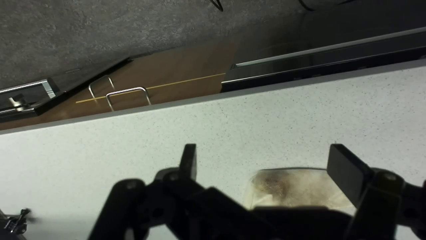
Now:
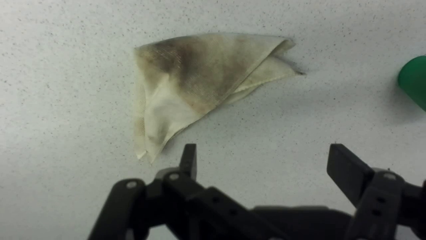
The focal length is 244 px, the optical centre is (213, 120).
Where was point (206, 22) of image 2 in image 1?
[298, 160]
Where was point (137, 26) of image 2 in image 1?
[252, 160]
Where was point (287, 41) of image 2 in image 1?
hidden
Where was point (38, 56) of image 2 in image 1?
hidden
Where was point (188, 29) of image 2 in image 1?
[285, 163]
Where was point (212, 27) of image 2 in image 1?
[302, 162]
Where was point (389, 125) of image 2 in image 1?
out of view
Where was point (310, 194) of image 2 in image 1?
out of view
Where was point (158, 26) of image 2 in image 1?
[265, 161]
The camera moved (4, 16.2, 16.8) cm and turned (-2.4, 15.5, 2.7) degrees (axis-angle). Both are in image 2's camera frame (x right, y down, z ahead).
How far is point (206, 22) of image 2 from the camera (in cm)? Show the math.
Match in image 1: (298, 160)
Lens distortion: small
Corrected for the turn = (298, 160) rotated by (2.4, -15.5, -2.7) degrees = (230, 145)
Shift in y = 145 - 22 = 123 px
Pixels from centre = 145 - 120 = 25 px
Depth = (focal length * move down - pixels from centre * move ahead) / shift = (244 * 16.2 - 25 * 16.8) / 123 = (3952.8 - 420) / 123 = 3532.8 / 123 = 28.7 cm
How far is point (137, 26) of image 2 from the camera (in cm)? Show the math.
Match in image 1: (252, 160)
Lens distortion: small
Corrected for the turn = (252, 160) rotated by (2.4, -15.5, -2.7) degrees = (187, 149)
Shift in y = 149 - 26 = 123 px
Pixels from centre = 149 - 120 = 29 px
Depth = (focal length * move down - pixels from centre * move ahead) / shift = (244 * 16.2 - 29 * 16.8) / 123 = (3952.8 - 487.2) / 123 = 3465.6 / 123 = 28.2 cm
